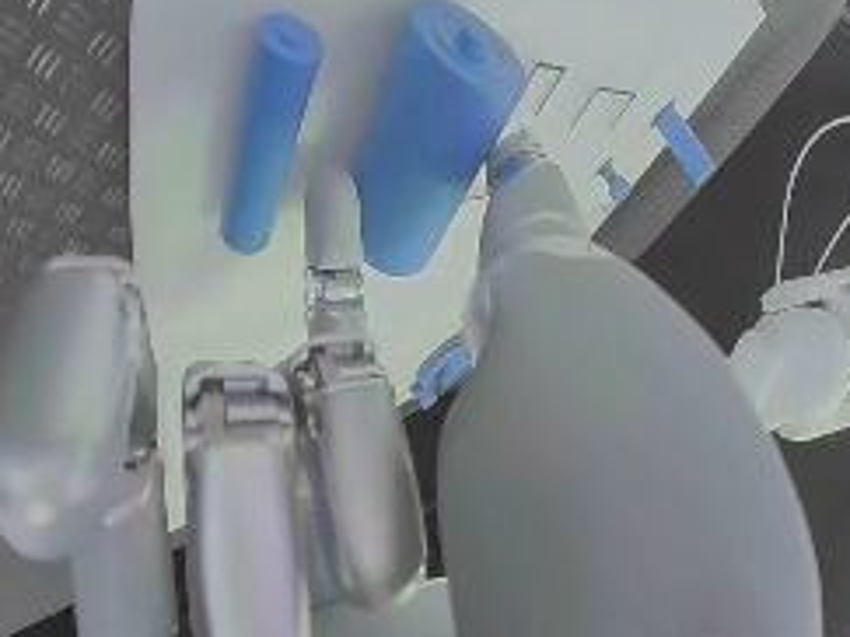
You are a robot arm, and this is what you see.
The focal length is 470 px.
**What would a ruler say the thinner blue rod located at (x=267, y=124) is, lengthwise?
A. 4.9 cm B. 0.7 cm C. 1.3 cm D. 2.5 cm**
A. 4.9 cm

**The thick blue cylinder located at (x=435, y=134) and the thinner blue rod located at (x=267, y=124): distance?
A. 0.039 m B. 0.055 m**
A. 0.039 m

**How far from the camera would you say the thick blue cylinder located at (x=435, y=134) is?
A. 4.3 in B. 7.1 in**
A. 4.3 in

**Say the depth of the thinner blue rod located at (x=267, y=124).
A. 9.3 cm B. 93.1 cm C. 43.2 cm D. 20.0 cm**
A. 9.3 cm

